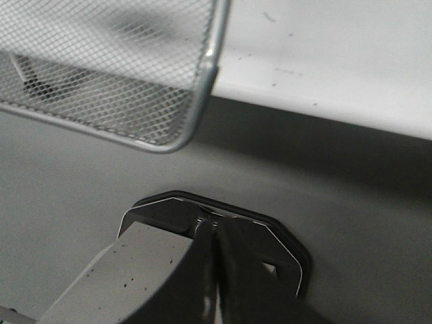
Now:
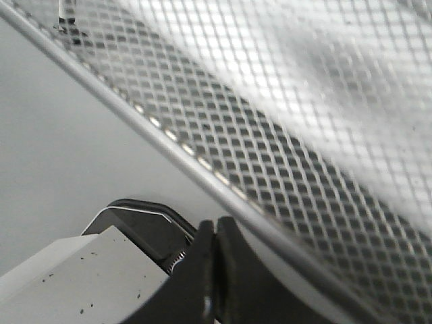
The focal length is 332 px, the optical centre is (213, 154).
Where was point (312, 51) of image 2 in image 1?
[117, 20]
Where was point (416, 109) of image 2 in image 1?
[186, 25]
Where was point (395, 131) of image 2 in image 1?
[180, 45]
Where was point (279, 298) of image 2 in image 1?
on the gripper
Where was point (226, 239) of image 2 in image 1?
on the gripper
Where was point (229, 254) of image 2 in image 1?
on the gripper
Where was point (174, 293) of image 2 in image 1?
on the gripper
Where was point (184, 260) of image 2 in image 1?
on the gripper
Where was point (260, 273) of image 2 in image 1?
on the gripper
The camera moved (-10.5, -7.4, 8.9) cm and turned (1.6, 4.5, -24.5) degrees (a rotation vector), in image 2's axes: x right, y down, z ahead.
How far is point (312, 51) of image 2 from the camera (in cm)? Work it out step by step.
Match in image 1: (117, 20)
Lens distortion: small
Without the rotation = (117, 20) rotated by (-1.6, -4.5, 24.5) degrees = (154, -5)
Shift in x = 154 - 312 = -158 px
Pixels from centre = 154 - 213 = -59 px
Depth = (focal length * move right - pixels from centre * move ahead) / shift = (332 * (-10.5) - (-59) * 8.9) / (-158) = (-3486 - (-525.1)) / (-158) = -2960.9 / (-158) = 18.7 cm
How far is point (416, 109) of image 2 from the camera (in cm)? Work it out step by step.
Match in image 1: (186, 25)
Lens distortion: small
Without the rotation = (186, 25) rotated by (-1.6, -4.5, 24.5) degrees = (215, 30)
Shift in x = 215 - 416 = -201 px
Pixels from centre = 215 - 213 = 2 px
Depth = (focal length * move right - pixels from centre * move ahead) / shift = (332 * (-10.5) - 2 * 8.9) / (-201) = (-3486 - 17.8) / (-201) = -3503.8 / (-201) = 17.4 cm
